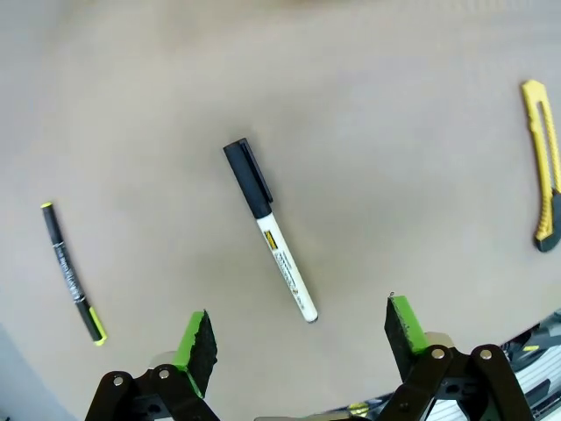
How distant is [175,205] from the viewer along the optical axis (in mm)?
209

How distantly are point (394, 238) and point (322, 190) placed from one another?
0.205ft

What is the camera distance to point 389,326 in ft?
0.414

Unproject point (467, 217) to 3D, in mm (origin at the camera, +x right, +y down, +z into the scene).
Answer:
(140, 4, 207)

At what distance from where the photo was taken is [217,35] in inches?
6.99

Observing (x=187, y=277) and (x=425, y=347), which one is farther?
(x=187, y=277)

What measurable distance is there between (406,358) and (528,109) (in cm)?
21.3

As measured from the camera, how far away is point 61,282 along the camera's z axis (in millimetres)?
230

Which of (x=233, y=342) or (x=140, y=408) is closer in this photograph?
(x=140, y=408)

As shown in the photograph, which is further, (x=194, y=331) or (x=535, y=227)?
(x=535, y=227)

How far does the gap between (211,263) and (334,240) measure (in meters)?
0.087

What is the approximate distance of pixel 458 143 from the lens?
192mm

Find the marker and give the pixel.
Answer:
(267,230)

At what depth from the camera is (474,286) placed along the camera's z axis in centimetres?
22.3

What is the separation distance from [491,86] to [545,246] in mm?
145

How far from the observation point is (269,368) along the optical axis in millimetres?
246

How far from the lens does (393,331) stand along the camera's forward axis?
0.119 m

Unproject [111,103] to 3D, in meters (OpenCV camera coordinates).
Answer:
(-0.115, -0.076, 0.190)
